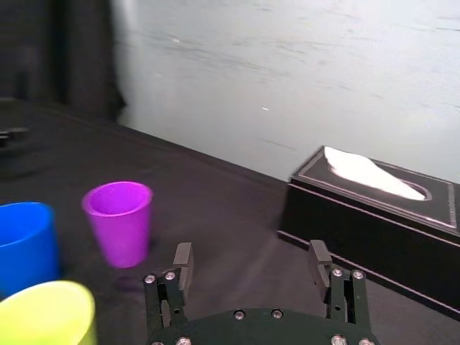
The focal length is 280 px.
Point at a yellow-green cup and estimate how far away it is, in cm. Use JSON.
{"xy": [52, 313], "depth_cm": 20.0}
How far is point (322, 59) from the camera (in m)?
0.638
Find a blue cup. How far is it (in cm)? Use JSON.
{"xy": [29, 260], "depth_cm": 24.5}
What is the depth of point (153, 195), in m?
0.446
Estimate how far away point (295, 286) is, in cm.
31.2
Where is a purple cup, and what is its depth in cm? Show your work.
Location: (116, 206)
Endpoints: (111, 265), (118, 181)
Span in pixels = sqrt((118 - 111)^2 + (265 - 181)^2) = 84 px
Actual span: about 9.3 cm
Distance = focal length * actual span / span in pixels = 280 * 9.3 / 84 = 31.0 cm
